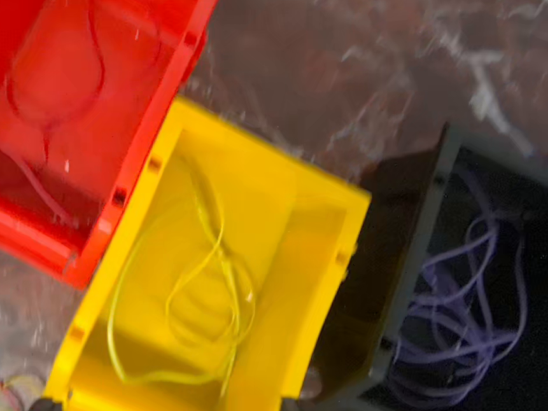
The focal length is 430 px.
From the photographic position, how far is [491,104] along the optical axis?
38.2 cm

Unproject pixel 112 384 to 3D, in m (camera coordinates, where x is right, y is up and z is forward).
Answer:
(-0.099, -0.102, 0.255)

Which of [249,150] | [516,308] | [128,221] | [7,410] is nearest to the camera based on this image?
[128,221]

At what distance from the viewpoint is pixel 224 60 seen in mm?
309

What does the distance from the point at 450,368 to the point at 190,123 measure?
0.25 meters

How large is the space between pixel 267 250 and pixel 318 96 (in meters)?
0.11

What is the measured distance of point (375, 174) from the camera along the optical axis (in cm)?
33.6

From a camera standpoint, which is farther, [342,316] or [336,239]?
[342,316]

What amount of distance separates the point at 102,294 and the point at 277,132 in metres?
0.17

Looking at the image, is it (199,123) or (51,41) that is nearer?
(199,123)

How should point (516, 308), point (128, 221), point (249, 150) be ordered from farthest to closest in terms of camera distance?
point (516, 308)
point (249, 150)
point (128, 221)

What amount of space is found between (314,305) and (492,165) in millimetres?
135

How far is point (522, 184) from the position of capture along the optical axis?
0.30 m

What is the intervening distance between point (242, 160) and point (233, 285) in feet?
0.32

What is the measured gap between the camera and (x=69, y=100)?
268 millimetres

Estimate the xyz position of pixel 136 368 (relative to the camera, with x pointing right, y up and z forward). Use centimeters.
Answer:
(-9.3, -10.2, 28.3)

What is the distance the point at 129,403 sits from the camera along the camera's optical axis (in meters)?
0.25

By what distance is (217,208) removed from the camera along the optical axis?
30.3 centimetres

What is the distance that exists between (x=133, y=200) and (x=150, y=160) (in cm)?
2.2

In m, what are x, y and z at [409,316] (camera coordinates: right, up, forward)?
(0.092, -0.073, 0.350)

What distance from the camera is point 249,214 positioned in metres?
0.31

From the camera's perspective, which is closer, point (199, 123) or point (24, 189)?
point (199, 123)

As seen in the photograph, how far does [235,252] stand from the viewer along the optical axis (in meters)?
0.31
